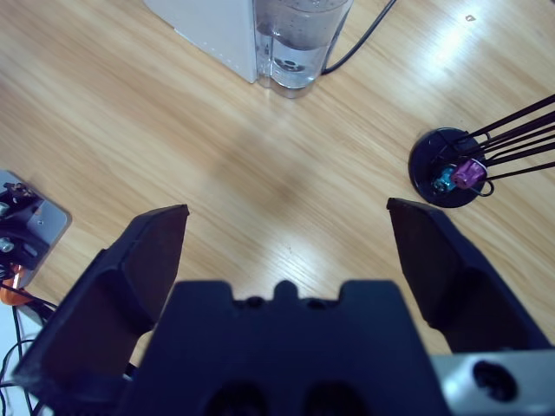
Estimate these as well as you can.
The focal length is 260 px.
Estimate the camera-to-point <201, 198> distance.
Point <201, 198> sits about 331 mm away.
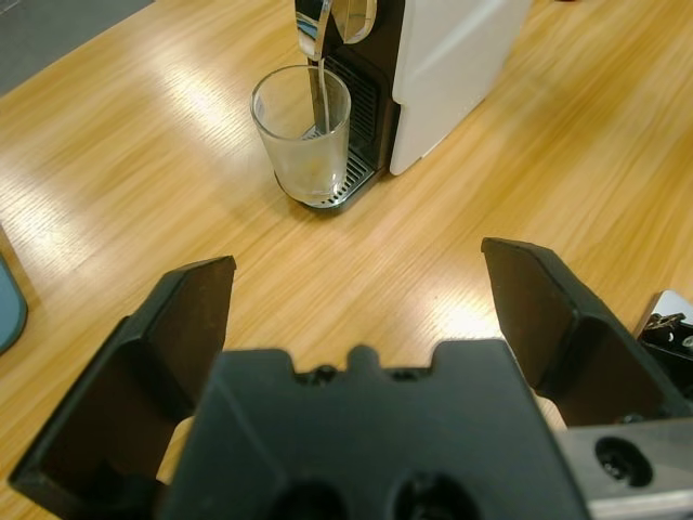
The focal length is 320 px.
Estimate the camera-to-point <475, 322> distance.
Point <475, 322> sits about 298 mm away.
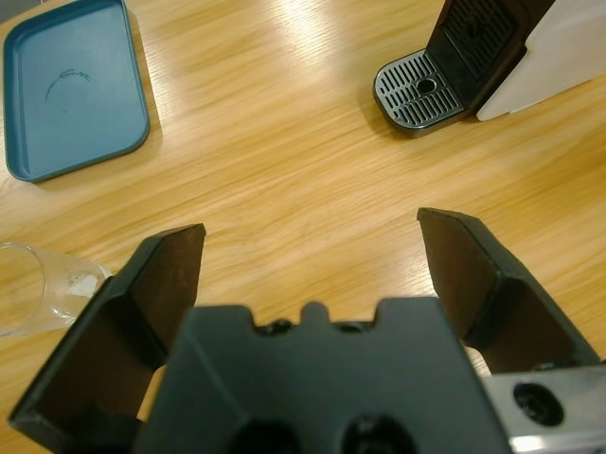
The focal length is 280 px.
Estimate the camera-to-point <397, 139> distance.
Point <397, 139> sits about 313 mm away.
